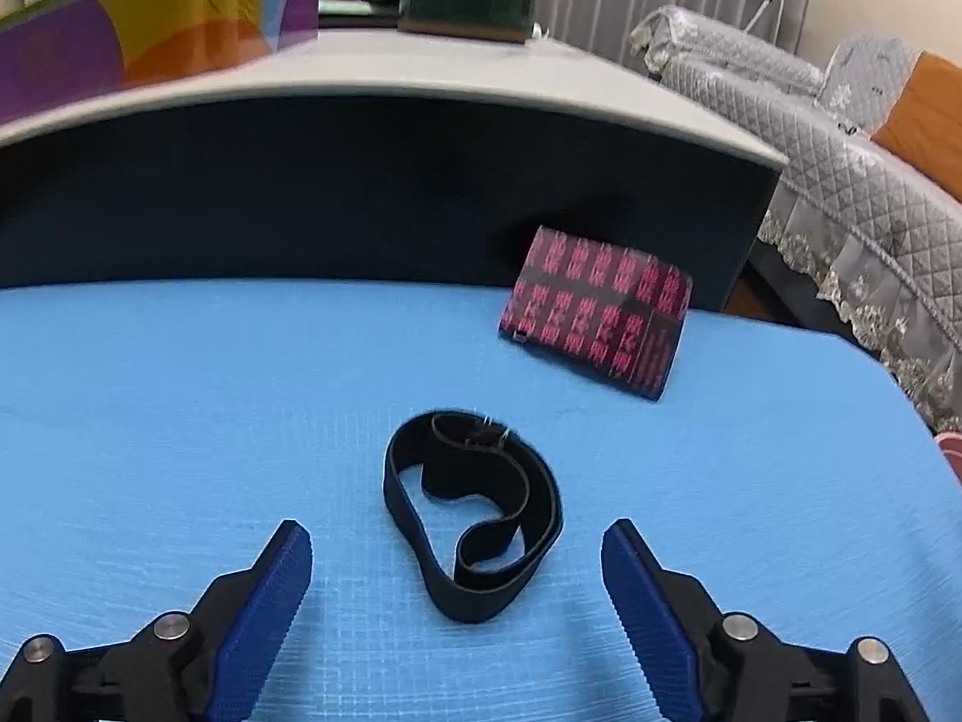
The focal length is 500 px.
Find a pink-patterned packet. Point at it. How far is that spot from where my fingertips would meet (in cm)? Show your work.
Where the fingertips would meet: at (458, 527), depth ≈ 13.1 cm
Pink-patterned packet: at (595, 318), depth ≈ 20.3 cm
Ahead = object depth − fingertip depth = 20.3 − 13.1 = 7.2 cm
Right of the fingertips ≈ 5.7 cm
Down from the fingertips ≈ -6.8 cm
Distance = √(ahead² + right² + down²) = √(7.2² + 5.7² + (-6.8)²) = 11.4 cm
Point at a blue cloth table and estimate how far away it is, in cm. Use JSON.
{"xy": [52, 437], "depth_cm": 15.3}
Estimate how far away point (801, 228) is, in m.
0.741
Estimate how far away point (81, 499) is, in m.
0.139
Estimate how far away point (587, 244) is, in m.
0.211
